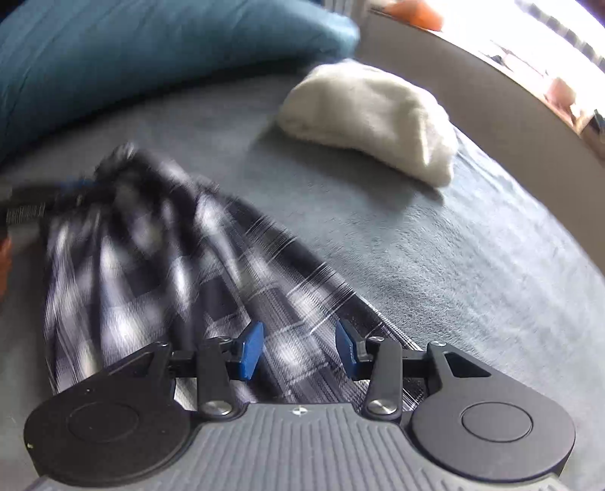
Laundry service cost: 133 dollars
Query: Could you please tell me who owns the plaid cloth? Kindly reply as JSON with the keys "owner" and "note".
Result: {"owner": null, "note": "Sorry, the photo can't show who owns the plaid cloth."}
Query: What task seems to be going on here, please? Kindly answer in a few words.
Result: Handling or folding a garment.
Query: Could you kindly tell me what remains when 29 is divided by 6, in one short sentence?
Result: The remainder is 5.
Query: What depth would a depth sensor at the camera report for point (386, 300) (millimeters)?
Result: 196 millimetres
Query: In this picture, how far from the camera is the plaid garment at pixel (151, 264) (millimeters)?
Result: 184 millimetres
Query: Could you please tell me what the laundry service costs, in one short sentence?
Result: The laundry service costs 133 dollars.
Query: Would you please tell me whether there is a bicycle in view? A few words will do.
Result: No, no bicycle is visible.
